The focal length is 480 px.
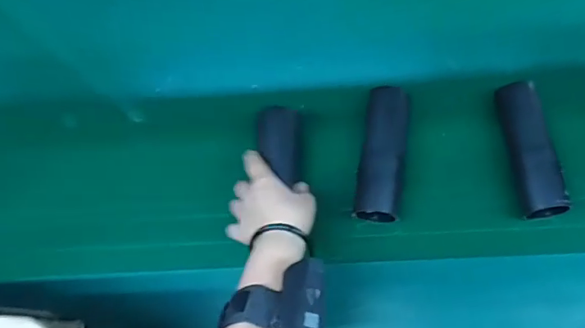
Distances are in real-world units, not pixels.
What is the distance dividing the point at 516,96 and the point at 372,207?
0.730 feet

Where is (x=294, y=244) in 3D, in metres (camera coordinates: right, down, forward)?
(0.005, 0.075, 0.457)

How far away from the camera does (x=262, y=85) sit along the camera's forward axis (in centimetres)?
104.2

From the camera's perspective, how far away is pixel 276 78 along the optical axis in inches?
41.47

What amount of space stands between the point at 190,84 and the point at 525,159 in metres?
0.640

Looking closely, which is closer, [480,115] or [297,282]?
[297,282]

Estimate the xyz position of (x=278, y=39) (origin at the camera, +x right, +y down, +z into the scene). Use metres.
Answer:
(-0.022, -0.264, 1.038)

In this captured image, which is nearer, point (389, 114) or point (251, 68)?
point (389, 114)

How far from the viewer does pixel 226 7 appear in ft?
3.309

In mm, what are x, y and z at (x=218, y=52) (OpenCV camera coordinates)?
(-139, -222, 996)

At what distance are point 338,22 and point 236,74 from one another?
24.8 cm

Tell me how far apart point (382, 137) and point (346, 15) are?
0.563 m

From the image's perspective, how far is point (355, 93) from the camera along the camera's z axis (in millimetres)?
756

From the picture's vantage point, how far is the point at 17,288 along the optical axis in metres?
0.592

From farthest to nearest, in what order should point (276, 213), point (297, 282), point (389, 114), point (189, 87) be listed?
point (189, 87), point (389, 114), point (276, 213), point (297, 282)

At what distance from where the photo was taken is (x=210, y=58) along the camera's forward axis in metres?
0.990

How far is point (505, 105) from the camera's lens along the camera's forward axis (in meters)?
0.554

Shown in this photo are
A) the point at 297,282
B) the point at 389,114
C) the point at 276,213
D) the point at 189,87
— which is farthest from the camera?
the point at 189,87

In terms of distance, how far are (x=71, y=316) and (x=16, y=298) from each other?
0.056 metres

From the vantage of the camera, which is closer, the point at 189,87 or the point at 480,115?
the point at 480,115

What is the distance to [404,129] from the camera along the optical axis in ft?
1.901

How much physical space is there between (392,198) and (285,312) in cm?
22.8

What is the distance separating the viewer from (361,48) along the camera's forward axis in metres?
1.066
